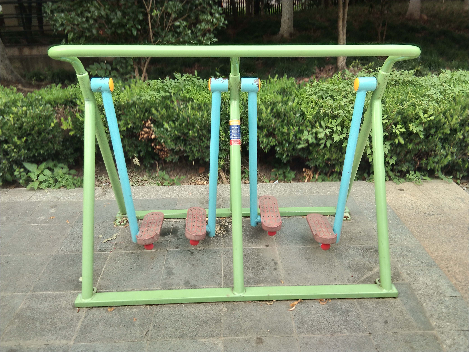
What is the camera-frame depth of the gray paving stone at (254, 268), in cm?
226.7
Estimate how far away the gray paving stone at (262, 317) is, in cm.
196.0
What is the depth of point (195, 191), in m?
3.700
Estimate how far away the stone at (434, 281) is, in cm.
255.8
